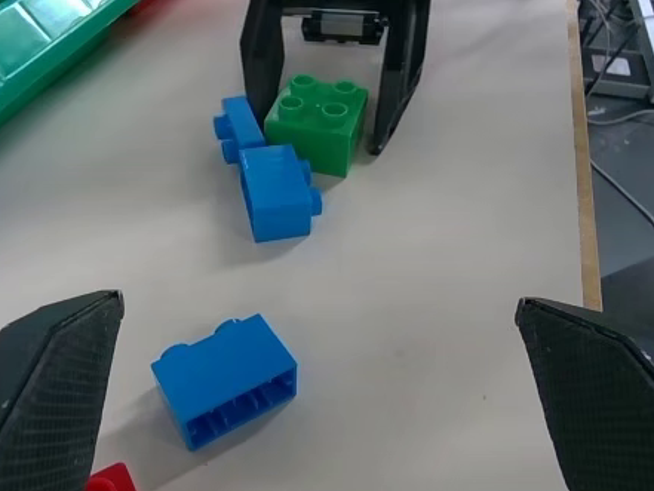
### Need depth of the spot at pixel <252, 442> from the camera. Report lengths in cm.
about 14.3 cm

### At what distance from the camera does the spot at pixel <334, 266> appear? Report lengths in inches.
about 7.4 in

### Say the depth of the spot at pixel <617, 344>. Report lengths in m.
about 0.078 m

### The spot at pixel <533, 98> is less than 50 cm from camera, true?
yes

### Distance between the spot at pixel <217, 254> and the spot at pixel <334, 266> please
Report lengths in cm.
about 3.9 cm

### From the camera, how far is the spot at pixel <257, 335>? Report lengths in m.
about 0.148 m

